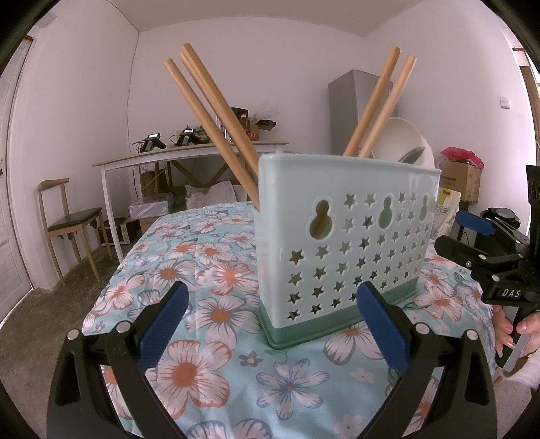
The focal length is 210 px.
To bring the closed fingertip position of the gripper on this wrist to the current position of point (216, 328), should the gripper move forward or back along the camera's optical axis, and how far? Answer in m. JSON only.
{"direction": "forward", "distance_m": 0.026}

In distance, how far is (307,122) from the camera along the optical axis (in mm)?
2259

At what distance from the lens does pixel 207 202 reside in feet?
5.01

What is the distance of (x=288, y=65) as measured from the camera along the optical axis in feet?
6.54

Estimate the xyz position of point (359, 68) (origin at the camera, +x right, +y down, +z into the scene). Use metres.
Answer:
(1.232, -2.201, 2.066)

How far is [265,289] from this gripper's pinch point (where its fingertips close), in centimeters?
2.4

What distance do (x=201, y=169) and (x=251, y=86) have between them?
45.23 inches

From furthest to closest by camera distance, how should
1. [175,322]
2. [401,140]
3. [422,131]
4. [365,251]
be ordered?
1. [422,131]
2. [401,140]
3. [365,251]
4. [175,322]

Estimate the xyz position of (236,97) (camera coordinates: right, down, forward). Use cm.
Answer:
(-39.2, -149.0, 203.5)

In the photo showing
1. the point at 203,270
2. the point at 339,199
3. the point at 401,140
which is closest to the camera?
the point at 339,199

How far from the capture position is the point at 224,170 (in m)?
2.02

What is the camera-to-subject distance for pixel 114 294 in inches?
6.98

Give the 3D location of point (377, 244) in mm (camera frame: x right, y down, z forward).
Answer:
(83, 14, 147)

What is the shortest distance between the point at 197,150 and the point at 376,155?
3.519ft

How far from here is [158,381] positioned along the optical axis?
0.323 feet

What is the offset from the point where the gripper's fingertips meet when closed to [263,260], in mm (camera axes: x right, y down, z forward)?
(-5, -11, 15)

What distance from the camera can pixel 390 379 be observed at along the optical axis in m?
0.10

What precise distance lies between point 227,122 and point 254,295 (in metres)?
0.16

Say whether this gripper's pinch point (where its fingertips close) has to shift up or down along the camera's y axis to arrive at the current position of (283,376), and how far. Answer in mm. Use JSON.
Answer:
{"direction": "down", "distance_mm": 67}

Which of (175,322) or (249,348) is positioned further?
(249,348)

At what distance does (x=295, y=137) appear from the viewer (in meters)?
2.29

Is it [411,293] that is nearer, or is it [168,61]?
[168,61]

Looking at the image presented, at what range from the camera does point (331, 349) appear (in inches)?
5.29

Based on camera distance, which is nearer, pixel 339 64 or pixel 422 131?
pixel 422 131

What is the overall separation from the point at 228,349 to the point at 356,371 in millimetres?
96

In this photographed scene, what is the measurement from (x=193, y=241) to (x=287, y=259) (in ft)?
0.77

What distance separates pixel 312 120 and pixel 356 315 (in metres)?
2.55
